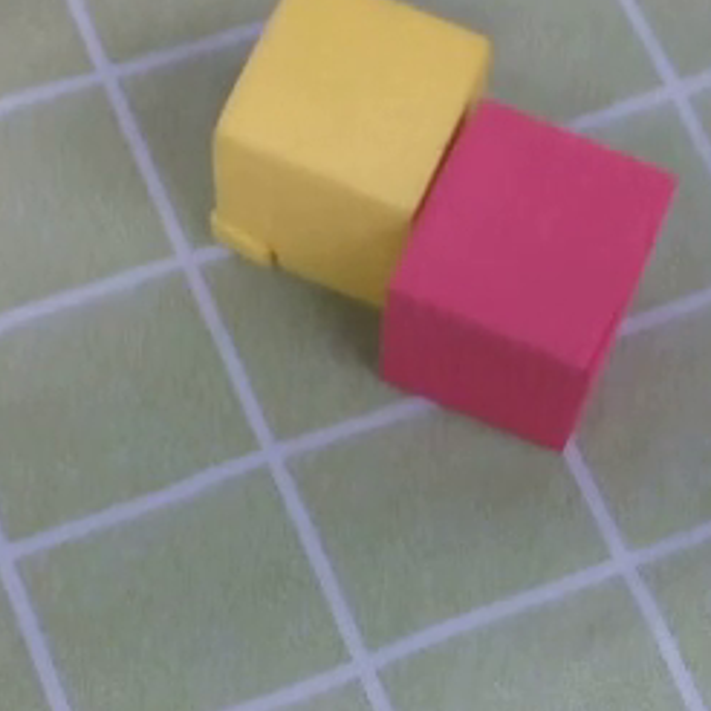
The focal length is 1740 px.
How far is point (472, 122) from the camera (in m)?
0.288
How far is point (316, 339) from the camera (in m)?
0.316
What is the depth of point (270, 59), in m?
0.291
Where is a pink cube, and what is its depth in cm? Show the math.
Position in the image: (536, 226)
Endpoints: (460, 413), (575, 135)
Span in pixels = √((575 - 460)² + (413 - 135)²) = 301 px
Actual span ≈ 5.1 cm
Distance from the camera = focal length × actual span / span in pixels = 1740 × 5.1 / 301 = 29.5 cm
